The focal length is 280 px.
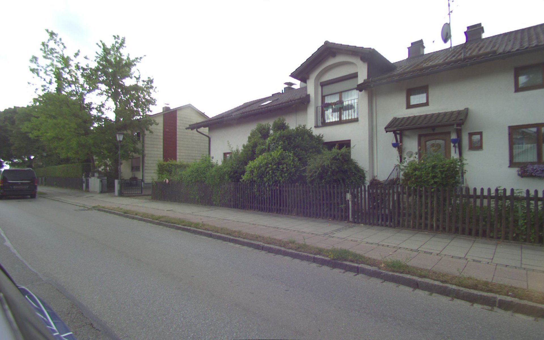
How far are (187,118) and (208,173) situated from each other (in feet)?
64.9

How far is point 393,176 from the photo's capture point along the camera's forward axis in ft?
36.7

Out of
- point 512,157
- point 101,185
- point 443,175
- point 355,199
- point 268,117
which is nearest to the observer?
point 443,175

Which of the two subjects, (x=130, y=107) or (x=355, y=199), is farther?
(x=130, y=107)

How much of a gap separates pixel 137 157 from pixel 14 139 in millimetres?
26436

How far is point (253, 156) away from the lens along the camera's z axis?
11.5m

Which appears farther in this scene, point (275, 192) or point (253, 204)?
point (253, 204)

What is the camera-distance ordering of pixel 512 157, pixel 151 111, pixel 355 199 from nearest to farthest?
pixel 355 199 < pixel 512 157 < pixel 151 111

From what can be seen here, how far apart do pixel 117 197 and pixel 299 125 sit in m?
13.4

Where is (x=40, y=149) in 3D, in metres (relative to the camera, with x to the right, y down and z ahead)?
(-32.63, -2.69, 40.63)

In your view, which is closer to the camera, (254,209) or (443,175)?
(443,175)

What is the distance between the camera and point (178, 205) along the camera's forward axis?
13.0 meters

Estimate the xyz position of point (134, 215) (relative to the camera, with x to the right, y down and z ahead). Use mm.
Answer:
(-4620, 1562, 9809)

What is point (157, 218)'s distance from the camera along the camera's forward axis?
29.2ft

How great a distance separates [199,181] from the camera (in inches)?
499

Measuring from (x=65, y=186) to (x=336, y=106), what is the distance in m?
28.6

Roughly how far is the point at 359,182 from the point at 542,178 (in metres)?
5.32

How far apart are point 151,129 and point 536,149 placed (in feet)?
89.2

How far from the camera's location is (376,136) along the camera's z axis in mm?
11675

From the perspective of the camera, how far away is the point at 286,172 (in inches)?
375

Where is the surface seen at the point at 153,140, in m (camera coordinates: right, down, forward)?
(-11.11, -2.65, 27.46)

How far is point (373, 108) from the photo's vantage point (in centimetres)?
1176

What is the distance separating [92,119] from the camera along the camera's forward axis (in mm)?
23355
